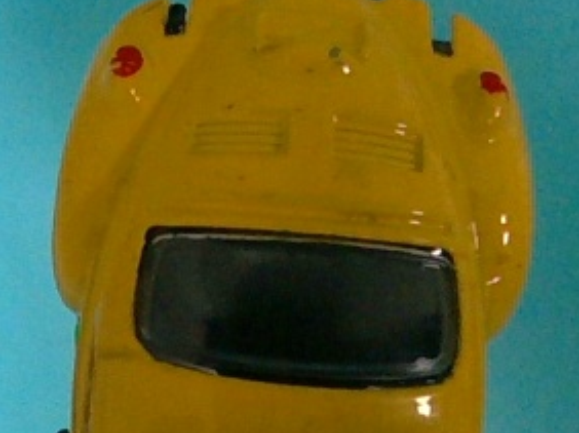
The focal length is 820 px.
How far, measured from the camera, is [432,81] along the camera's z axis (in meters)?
0.081

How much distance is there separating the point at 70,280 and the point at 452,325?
3.6cm

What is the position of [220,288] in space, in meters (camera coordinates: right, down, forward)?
(-0.006, 0.006, 0.069)

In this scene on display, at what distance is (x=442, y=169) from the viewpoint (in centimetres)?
7.6

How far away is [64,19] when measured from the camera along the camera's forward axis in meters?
0.225

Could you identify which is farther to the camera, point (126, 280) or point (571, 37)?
point (571, 37)

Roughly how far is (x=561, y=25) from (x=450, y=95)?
0.160 meters

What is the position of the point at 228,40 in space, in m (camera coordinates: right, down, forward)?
(-0.006, -0.016, 0.077)

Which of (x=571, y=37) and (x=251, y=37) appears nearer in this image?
(x=251, y=37)

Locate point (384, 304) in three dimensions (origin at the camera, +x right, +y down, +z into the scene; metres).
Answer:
(0.008, 0.007, 0.070)

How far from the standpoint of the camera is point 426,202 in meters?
0.073

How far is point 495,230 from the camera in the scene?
3.25 inches

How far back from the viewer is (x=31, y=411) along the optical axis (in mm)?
225

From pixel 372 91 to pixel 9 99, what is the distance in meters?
0.174

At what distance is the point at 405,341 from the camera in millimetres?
70

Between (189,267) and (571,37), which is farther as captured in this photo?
(571,37)

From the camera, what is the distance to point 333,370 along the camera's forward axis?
0.069 meters

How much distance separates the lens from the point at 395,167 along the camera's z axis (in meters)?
0.074

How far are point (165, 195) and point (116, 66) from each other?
1.5 cm

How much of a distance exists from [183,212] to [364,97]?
19mm
